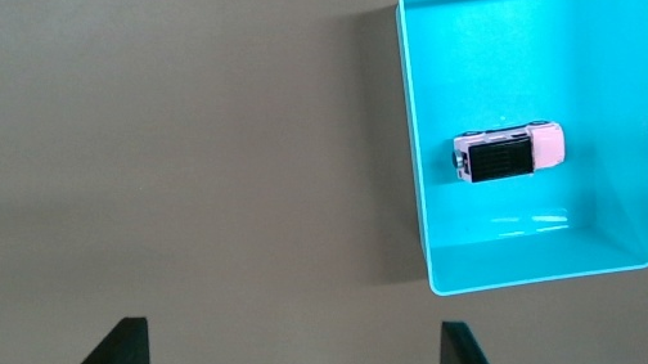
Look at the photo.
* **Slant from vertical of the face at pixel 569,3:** 82°
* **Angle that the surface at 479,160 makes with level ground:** 2°
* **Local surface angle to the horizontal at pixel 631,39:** 88°
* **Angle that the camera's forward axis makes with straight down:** 15°
